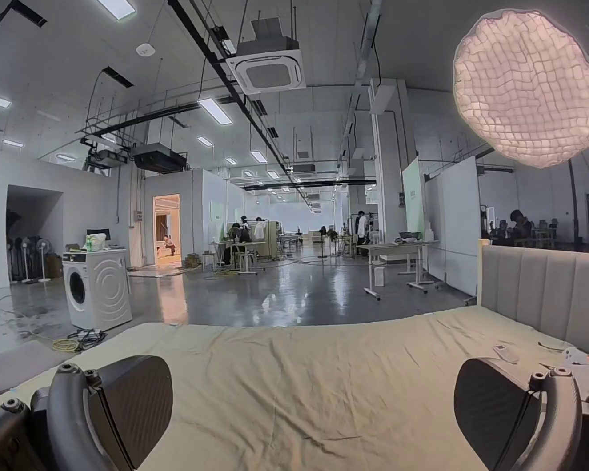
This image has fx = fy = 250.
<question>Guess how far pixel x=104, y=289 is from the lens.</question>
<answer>Roughly 214.7 cm from the viewpoint.</answer>
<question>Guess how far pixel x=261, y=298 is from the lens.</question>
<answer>Roughly 379.8 cm from the viewpoint.</answer>
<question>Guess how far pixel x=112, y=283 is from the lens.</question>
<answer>Roughly 227.9 cm from the viewpoint.</answer>
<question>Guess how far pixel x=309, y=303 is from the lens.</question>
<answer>Roughly 339.2 cm from the viewpoint.</answer>
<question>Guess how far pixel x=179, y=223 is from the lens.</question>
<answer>Roughly 714.6 cm from the viewpoint.</answer>
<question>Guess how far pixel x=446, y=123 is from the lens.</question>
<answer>Roughly 661.0 cm from the viewpoint.</answer>
